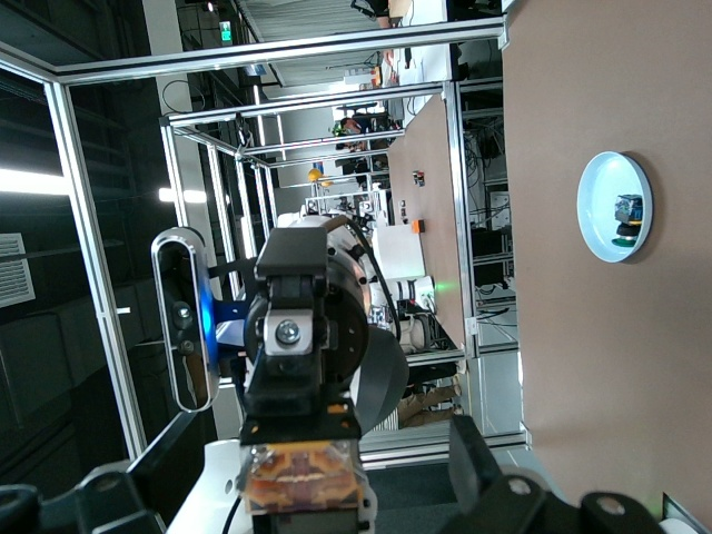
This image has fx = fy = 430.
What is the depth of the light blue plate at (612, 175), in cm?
70.2
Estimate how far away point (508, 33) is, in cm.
107.7
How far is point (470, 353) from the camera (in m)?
1.916
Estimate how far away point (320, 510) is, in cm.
12.9
